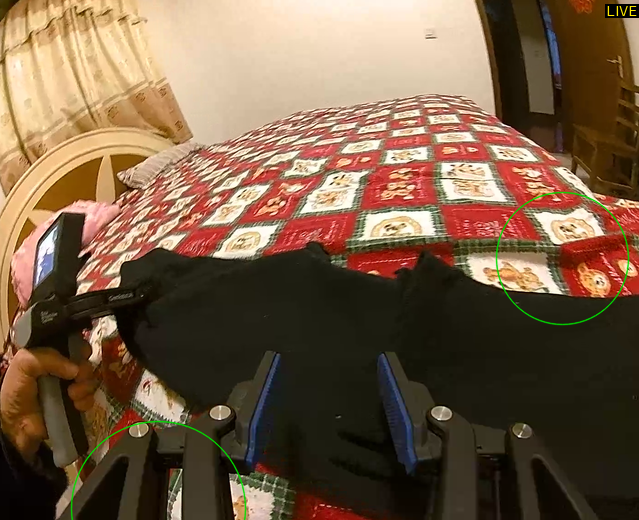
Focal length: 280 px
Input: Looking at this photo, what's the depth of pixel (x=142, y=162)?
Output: ~157.9cm
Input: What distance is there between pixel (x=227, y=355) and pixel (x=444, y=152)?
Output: ~44.6cm
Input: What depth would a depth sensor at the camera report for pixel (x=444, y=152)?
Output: ~42.6cm
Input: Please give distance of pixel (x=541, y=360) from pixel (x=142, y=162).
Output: ~212.1cm
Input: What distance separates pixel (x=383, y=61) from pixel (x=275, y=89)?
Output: ~86.2cm
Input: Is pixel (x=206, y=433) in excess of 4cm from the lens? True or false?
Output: true
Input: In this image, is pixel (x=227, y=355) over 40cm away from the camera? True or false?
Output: false
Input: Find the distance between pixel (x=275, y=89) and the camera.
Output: ~191.9cm
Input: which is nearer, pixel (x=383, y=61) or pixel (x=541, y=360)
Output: pixel (x=541, y=360)
